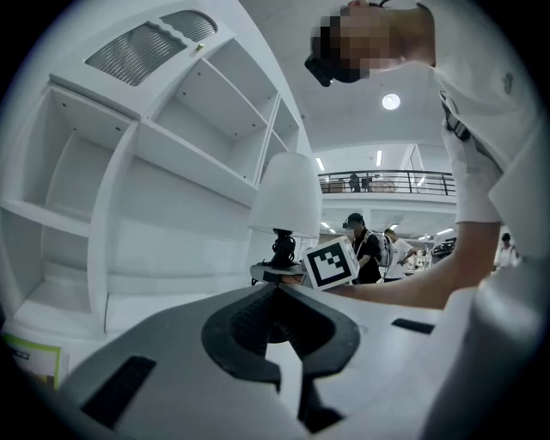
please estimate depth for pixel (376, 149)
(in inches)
142.1 in

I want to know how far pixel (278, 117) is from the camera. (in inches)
31.0 in

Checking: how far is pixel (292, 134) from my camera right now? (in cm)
87.1 cm

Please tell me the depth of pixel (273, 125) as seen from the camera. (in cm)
87.6 cm

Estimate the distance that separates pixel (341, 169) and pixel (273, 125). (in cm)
463.7 cm

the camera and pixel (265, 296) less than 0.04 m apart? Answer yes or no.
No

